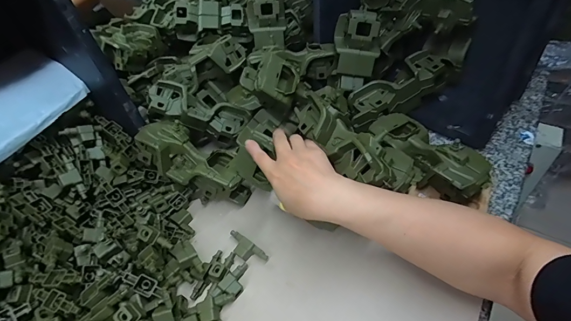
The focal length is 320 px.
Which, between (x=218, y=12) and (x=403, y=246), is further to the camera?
(x=218, y=12)

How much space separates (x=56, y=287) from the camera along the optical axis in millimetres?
367

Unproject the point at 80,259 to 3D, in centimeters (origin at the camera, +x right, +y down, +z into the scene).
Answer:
(-26.3, 12.7, 41.5)

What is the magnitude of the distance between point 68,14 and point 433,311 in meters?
0.55

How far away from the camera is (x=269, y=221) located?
480mm

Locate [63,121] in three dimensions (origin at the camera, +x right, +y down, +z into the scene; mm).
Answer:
(-346, -61, 505)

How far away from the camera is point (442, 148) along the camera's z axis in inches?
17.55

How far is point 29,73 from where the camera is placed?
465mm

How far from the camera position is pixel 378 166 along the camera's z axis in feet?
1.22

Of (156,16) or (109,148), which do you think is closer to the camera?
(109,148)

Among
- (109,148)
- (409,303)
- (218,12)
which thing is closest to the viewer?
(409,303)

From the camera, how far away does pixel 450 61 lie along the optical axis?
1.851 feet

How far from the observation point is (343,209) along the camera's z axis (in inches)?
13.45

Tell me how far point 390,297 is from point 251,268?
0.579 ft

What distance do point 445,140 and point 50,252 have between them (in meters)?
0.59

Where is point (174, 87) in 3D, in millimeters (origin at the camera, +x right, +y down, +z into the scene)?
(-180, -119, 527)

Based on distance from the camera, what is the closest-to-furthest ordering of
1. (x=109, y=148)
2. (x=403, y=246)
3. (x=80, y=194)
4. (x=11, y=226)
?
(x=403, y=246) → (x=11, y=226) → (x=80, y=194) → (x=109, y=148)

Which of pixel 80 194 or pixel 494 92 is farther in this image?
pixel 494 92

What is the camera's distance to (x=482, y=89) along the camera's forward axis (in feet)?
1.94

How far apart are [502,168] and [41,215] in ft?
2.21

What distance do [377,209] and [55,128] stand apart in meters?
0.49

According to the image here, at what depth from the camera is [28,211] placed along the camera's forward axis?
1.439ft

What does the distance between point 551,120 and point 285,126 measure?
1.04 m
